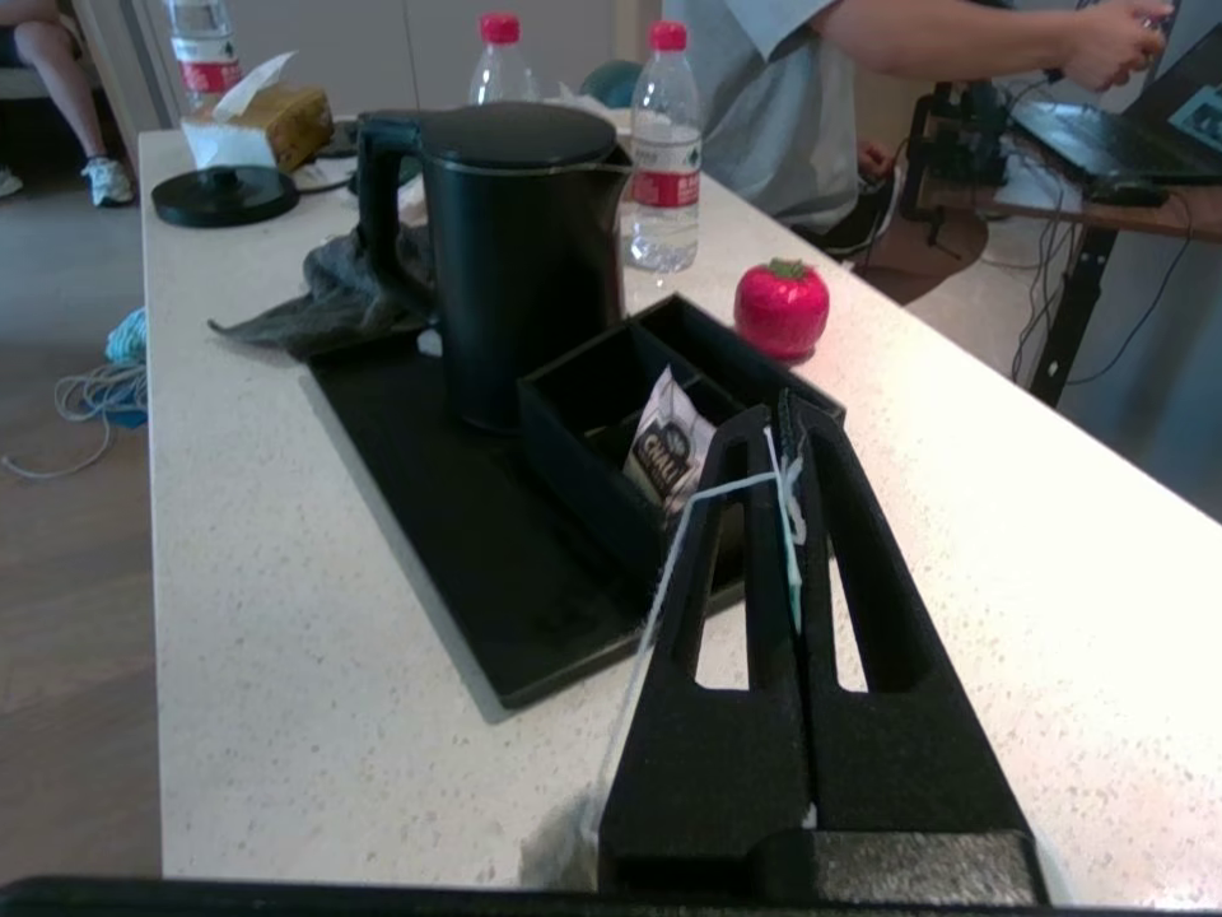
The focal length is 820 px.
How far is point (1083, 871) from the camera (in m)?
0.34
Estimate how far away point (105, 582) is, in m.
1.56
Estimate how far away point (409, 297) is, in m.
0.58
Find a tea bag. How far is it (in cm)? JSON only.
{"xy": [675, 431], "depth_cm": 44.2}
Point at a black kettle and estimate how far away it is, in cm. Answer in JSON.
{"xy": [522, 163], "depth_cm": 45.8}
